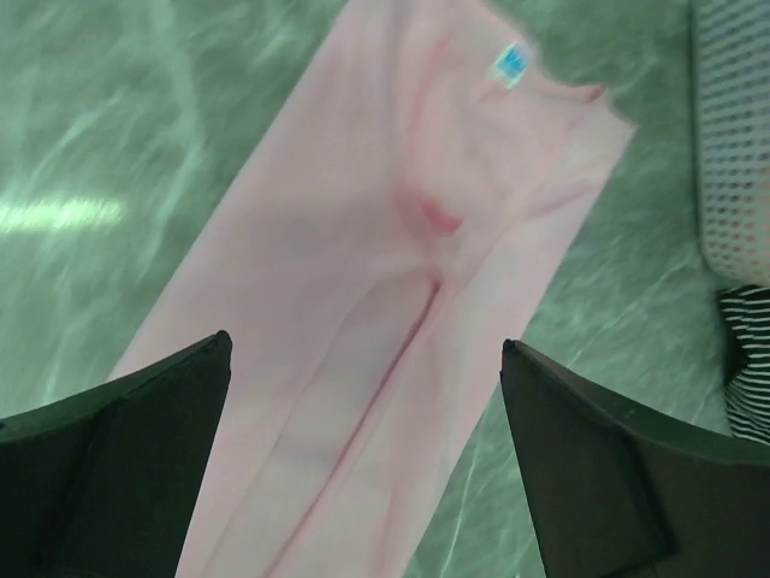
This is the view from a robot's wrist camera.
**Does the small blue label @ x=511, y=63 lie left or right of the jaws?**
Right for the small blue label @ x=511, y=63.

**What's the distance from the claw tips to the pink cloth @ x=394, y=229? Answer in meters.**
Around 0.179 meters to the pink cloth @ x=394, y=229.

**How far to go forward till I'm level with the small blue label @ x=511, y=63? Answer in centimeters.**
I'd say 26.6 centimeters.

